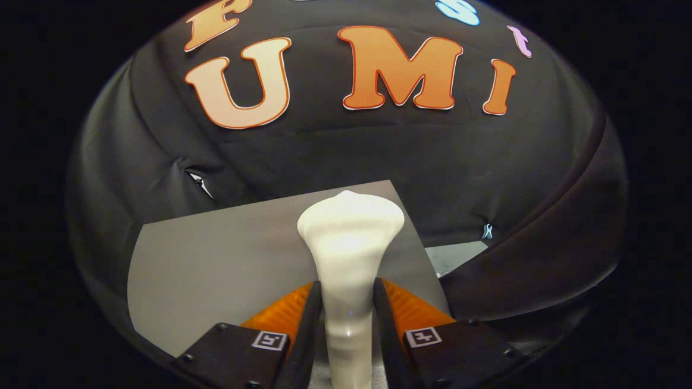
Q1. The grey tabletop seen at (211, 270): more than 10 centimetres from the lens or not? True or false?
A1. True

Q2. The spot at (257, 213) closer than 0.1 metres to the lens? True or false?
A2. False

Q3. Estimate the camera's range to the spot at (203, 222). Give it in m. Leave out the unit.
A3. 0.233

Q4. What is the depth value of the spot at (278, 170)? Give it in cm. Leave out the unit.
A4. 72.5

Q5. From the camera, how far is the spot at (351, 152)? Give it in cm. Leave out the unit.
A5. 69.0

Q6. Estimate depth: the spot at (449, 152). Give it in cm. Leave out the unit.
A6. 67.6

